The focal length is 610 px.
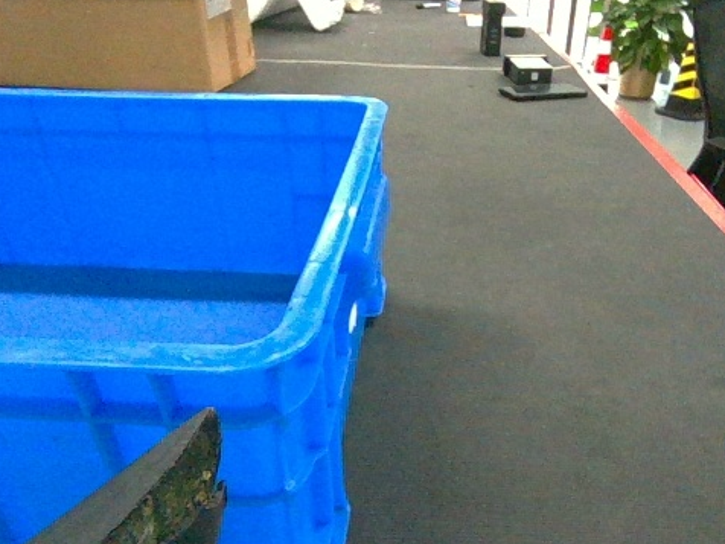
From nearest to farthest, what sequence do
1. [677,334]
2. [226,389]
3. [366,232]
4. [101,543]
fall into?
[101,543] < [226,389] < [366,232] < [677,334]

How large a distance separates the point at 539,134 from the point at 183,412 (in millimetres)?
889

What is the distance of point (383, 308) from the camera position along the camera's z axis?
530 mm

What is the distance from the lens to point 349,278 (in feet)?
1.05

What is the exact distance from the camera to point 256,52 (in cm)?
156.3

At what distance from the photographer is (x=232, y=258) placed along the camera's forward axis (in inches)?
21.74

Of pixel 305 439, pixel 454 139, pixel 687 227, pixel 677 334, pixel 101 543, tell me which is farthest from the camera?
pixel 454 139

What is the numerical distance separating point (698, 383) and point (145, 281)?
1.525ft

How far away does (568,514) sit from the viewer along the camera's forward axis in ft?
1.11

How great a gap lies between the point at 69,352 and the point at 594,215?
638 mm

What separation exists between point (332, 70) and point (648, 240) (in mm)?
928

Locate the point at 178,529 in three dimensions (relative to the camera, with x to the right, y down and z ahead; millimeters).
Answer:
(-26, 36, 87)

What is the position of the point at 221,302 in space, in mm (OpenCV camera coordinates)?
(-117, 26, 523)

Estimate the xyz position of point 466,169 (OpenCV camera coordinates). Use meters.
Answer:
(0.148, -0.144, 0.857)

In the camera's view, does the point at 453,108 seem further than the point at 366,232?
Yes

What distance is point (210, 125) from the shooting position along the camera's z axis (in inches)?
19.29

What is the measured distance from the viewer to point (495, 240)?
661mm

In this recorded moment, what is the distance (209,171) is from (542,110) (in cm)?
77.5

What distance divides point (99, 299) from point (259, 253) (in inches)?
5.41

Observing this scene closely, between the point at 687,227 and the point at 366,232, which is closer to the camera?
the point at 366,232

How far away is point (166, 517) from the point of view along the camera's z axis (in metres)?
0.08

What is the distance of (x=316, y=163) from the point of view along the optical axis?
1.622 feet
